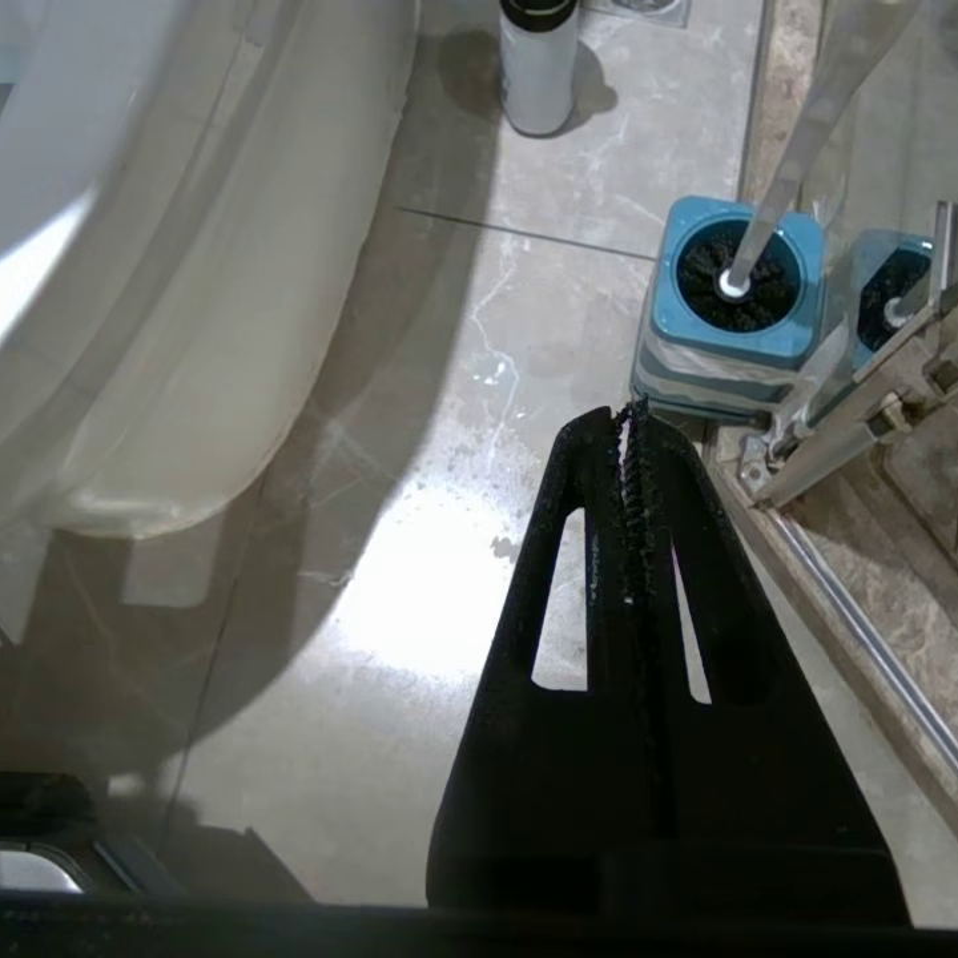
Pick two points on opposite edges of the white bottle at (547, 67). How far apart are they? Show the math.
Actual size ≈ 5.5 cm
Edges: (502, 67), (574, 67)
Size in the image = 574 - 502 = 72 px
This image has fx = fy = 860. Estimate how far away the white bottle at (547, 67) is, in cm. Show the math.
Depth = focal length × actual size / size in the image = 860 × 5.5 / 72 = 65.7 cm
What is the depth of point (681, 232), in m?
0.540
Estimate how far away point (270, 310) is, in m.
0.596
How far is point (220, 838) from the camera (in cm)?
61.1
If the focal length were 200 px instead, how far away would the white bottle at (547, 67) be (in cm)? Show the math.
Depth = focal length × actual size / size in the image = 200 × 5.5 / 72 = 15.3 cm
